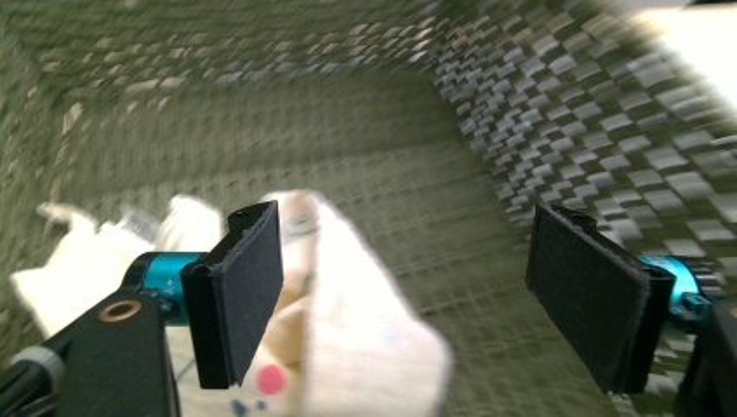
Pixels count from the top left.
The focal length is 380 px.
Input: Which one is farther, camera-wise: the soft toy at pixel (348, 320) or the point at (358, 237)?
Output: the point at (358, 237)
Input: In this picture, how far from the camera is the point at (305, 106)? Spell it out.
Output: twenty-five centimetres
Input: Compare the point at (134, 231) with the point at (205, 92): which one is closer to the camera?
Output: the point at (134, 231)
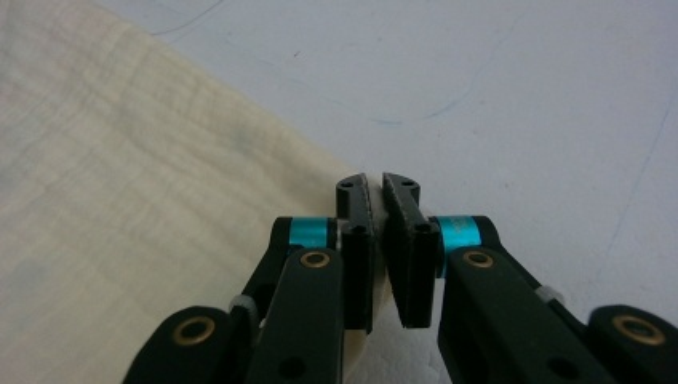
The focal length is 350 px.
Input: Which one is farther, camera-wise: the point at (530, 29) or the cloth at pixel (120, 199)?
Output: the point at (530, 29)
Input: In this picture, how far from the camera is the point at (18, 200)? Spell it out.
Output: thirteen centimetres
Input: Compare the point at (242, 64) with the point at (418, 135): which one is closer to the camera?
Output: the point at (418, 135)
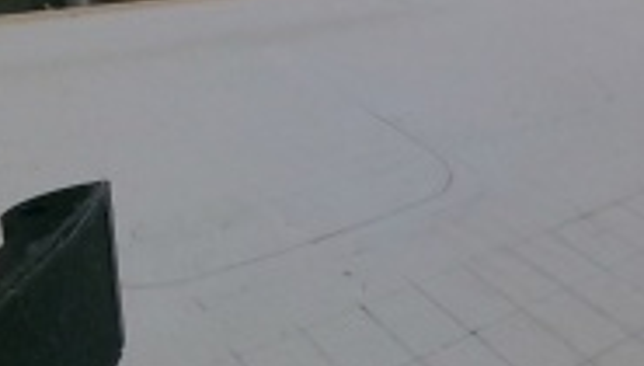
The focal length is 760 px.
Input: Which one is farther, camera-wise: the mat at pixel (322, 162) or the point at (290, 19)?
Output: the point at (290, 19)
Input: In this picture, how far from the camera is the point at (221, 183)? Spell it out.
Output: twenty-six centimetres
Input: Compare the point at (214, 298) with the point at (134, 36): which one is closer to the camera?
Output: the point at (214, 298)
